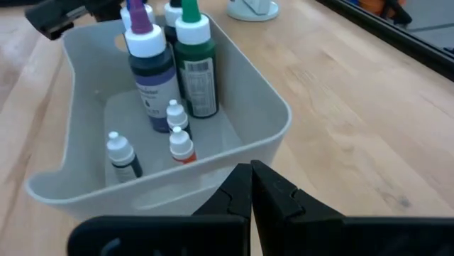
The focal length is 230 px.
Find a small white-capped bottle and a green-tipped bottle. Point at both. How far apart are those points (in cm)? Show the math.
Small white-capped bottle: at (177, 116), depth ≈ 18.7 cm
Green-tipped bottle: at (194, 49), depth ≈ 18.3 cm
Difference across the image ≈ 5.5 cm
Depth difference = 18.7 - 18.3 = 0.4 cm
Distance = √(difference across the image² + depth difference²) = √(5.5² + 0.4²) = 5.5 cm
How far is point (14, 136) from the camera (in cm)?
22.9
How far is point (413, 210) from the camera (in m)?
0.180
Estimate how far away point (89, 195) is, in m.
0.104
